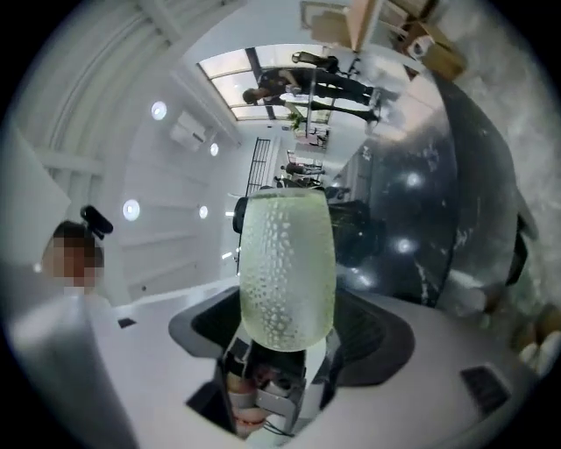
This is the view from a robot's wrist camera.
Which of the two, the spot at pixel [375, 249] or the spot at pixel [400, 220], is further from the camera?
the spot at pixel [375, 249]
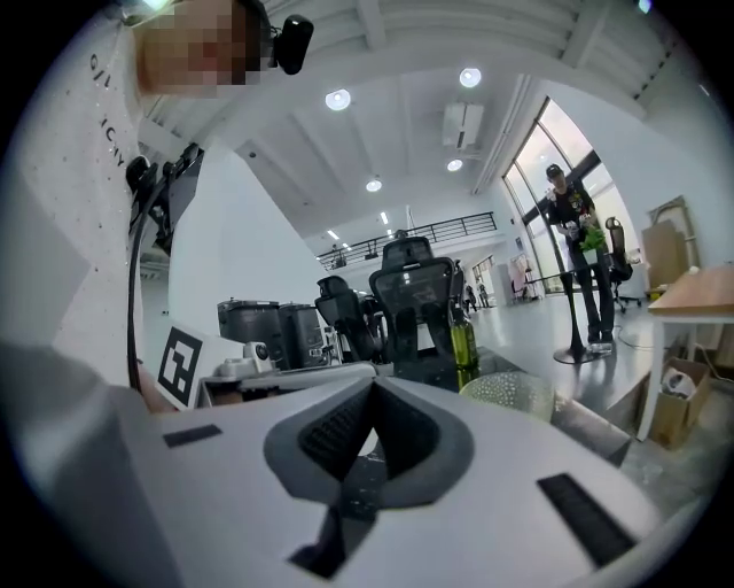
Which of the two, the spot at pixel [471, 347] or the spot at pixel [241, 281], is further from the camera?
the spot at pixel [241, 281]
